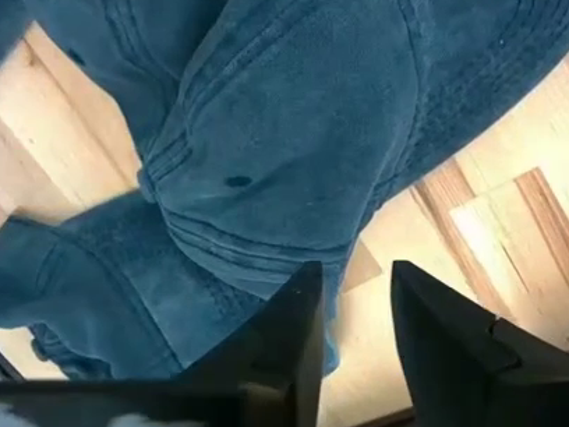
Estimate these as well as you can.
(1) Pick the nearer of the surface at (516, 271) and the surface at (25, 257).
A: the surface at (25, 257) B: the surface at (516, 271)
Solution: B: the surface at (516, 271)
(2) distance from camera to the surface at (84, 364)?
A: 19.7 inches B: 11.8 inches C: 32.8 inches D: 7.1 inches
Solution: B: 11.8 inches
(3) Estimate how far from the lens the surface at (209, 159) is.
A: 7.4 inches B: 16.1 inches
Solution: A: 7.4 inches
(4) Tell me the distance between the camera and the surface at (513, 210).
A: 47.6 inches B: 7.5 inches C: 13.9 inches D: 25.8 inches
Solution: B: 7.5 inches
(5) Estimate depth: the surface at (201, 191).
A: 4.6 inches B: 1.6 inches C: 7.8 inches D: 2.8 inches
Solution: C: 7.8 inches
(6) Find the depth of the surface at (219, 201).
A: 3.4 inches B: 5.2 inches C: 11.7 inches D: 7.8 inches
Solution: D: 7.8 inches
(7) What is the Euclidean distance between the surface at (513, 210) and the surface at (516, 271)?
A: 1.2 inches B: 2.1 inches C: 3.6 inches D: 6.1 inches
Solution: A: 1.2 inches
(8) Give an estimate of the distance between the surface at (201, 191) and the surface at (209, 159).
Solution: 0.6 inches
